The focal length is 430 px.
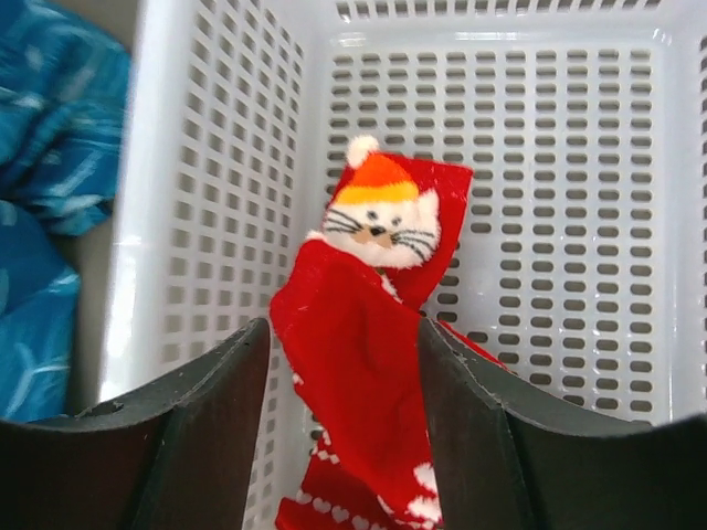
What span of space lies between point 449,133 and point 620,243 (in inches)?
4.10

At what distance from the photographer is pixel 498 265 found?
0.223 m

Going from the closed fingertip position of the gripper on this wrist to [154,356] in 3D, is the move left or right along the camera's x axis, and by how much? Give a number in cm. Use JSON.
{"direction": "left", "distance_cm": 6.4}

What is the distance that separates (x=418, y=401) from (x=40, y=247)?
0.721ft

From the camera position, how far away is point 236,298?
18.8cm

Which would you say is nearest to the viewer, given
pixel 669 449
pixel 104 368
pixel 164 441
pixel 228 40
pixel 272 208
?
pixel 669 449

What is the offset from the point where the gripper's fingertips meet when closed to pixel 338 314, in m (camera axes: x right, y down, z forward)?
(-0.002, -0.001, 0.030)

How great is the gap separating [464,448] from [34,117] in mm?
261

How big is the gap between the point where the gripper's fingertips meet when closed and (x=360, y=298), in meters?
0.031

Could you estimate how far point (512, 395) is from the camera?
3.28 inches

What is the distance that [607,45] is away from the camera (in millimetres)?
226

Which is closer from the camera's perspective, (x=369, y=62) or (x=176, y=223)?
(x=176, y=223)

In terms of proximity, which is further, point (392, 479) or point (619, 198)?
point (619, 198)

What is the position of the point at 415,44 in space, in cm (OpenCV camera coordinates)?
(3.5, -12.5, 24.0)

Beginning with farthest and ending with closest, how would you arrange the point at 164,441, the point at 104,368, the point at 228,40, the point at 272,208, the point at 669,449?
1. the point at 272,208
2. the point at 228,40
3. the point at 104,368
4. the point at 164,441
5. the point at 669,449

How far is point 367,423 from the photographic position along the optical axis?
172mm

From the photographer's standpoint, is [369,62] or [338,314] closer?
[338,314]

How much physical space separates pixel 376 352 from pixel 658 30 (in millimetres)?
220

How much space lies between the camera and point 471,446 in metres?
0.085

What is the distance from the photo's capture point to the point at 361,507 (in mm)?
206

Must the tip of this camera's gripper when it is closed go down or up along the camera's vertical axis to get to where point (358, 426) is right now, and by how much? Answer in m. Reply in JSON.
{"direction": "down", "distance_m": 0.043}

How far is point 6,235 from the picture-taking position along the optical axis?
8.63 inches

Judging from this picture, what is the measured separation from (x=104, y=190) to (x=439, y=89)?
197 millimetres

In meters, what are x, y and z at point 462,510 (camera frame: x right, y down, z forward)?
(0.023, 0.051, 0.091)

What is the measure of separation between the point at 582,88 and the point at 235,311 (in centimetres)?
21.0

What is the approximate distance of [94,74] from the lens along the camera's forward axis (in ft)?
0.810

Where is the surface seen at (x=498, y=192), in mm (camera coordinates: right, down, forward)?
(76, -40, 226)
